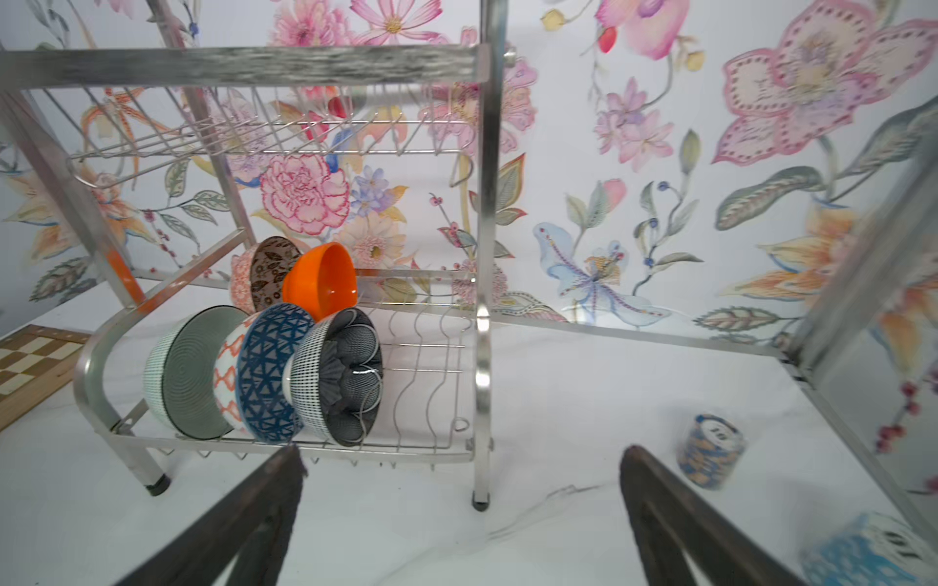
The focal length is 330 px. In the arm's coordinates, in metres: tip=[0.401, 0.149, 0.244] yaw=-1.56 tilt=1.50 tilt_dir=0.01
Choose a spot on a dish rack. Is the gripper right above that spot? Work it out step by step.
Dish rack: pixel (487, 203)
Going straight down, the gripper lands: below the picture
Gap right in the picture: about 0.019 m
Gap up in the picture: about 0.163 m
Picture right, in the arm's axes = (cos(yaw), sin(yaw)) = (cos(-1.56), sin(-1.56)) = (0.011, -1.000)
Picture up, in the arm's axes = (-sin(yaw), cos(yaw)) = (1.000, 0.011)
Move = gap right * picture right + gap up * picture up = 0.019 * (0.011, -1.000) + 0.163 * (1.000, 0.011) = (0.163, -0.017) m
Goal = tip + move = (0.401, 0.149) + (0.163, -0.017) = (0.564, 0.132) m
Distance to move = sqrt(0.163^2 + (-0.017)^2) = 0.164 m
Lined up (within 0.02 m)? 0.164 >= 0.02, so no
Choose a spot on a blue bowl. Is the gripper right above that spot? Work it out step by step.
Blue bowl: pixel (267, 369)
Going straight down, the gripper lands: below the picture
Gap right in the picture: about -0.158 m
Gap up in the picture: about 0.138 m
Picture right, in the arm's axes = (cos(yaw), sin(yaw)) = (cos(-1.56), sin(-1.56)) = (0.011, -1.000)
Picture up, in the arm's axes = (-sin(yaw), cos(yaw)) = (1.000, 0.011)
Move = gap right * picture right + gap up * picture up = -0.158 * (0.011, -1.000) + 0.138 * (1.000, 0.011) = (0.136, 0.160) m
Goal = tip + move = (0.401, 0.149) + (0.136, 0.160) = (0.537, 0.309) m
Distance to move = sqrt(0.136^2 + 0.160^2) = 0.210 m
Lined up (within 0.02 m)? 0.210 >= 0.02, so no
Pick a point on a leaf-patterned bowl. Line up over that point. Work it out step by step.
Leaf-patterned bowl: pixel (267, 274)
Going straight down, the gripper lands: below the picture
Gap right in the picture: about -0.257 m
Gap up in the picture: about 0.320 m
Picture right, in the arm's axes = (cos(yaw), sin(yaw)) = (cos(-1.56), sin(-1.56)) = (0.011, -1.000)
Picture up, in the arm's axes = (-sin(yaw), cos(yaw)) = (1.000, 0.011)
Move = gap right * picture right + gap up * picture up = -0.257 * (0.011, -1.000) + 0.320 * (1.000, 0.011) = (0.317, 0.261) m
Goal = tip + move = (0.401, 0.149) + (0.317, 0.261) = (0.718, 0.410) m
Distance to move = sqrt(0.317^2 + 0.261^2) = 0.411 m
Lined up to begin with (within 0.02 m)? 0.411 >= 0.02, so no
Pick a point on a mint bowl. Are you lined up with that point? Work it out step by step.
Mint bowl: pixel (196, 372)
Going straight down, the gripper lands: below the picture
Gap right in the picture: about -0.228 m
Gap up in the picture: about 0.148 m
Picture right, in the arm's axes = (cos(yaw), sin(yaw)) = (cos(-1.56), sin(-1.56)) = (0.011, -1.000)
Picture up, in the arm's axes = (-sin(yaw), cos(yaw)) = (1.000, 0.011)
Move = gap right * picture right + gap up * picture up = -0.228 * (0.011, -1.000) + 0.148 * (1.000, 0.011) = (0.145, 0.230) m
Goal = tip + move = (0.401, 0.149) + (0.145, 0.230) = (0.546, 0.379) m
Distance to move = sqrt(0.145^2 + 0.230^2) = 0.272 m
Lined up (within 0.02 m)? 0.272 >= 0.02, so no
